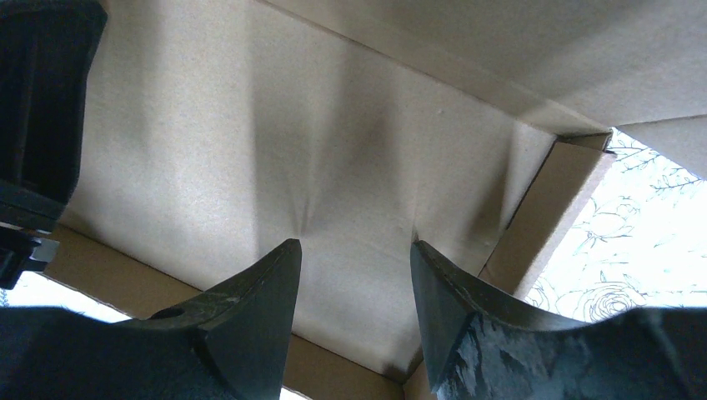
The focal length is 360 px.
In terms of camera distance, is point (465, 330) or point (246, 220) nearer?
point (465, 330)

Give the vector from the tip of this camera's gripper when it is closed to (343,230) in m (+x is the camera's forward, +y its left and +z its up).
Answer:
(0.009, 0.005, 0.007)

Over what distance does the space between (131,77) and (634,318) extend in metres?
0.183

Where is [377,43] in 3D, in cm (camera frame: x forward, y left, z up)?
(13.2, -0.7, 5.9)

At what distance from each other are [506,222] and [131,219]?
170mm

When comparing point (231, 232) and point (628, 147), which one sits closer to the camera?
point (628, 147)

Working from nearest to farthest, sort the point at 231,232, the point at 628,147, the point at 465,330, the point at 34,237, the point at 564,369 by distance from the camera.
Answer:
1. the point at 564,369
2. the point at 465,330
3. the point at 34,237
4. the point at 628,147
5. the point at 231,232

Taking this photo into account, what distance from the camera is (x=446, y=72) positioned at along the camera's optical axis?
12.9cm

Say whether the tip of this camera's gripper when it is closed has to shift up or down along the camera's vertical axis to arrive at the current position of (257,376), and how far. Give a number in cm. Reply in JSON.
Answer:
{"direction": "down", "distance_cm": 2.4}

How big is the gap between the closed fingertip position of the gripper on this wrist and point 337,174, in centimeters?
3.2

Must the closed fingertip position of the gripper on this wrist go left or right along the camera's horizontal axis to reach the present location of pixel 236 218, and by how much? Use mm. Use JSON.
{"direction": "left", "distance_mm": 54}

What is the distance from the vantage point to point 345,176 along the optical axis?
0.152 meters

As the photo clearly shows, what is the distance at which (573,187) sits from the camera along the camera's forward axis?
0.120 metres

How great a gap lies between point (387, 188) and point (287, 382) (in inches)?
3.71

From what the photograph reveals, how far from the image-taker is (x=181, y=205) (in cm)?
16.5

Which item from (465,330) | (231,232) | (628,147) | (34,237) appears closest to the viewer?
(465,330)

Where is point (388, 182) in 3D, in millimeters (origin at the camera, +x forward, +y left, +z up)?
(150, -13, 9)

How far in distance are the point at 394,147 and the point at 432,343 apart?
75 millimetres

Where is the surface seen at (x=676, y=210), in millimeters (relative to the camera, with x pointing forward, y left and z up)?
(139, -124, -2)

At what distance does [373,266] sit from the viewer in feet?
0.526

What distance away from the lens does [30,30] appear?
107 millimetres

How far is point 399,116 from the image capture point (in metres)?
0.143

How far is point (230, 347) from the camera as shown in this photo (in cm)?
7.0

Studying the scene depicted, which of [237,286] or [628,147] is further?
[628,147]

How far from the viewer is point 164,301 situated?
0.540 ft

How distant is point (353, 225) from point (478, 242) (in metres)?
0.053
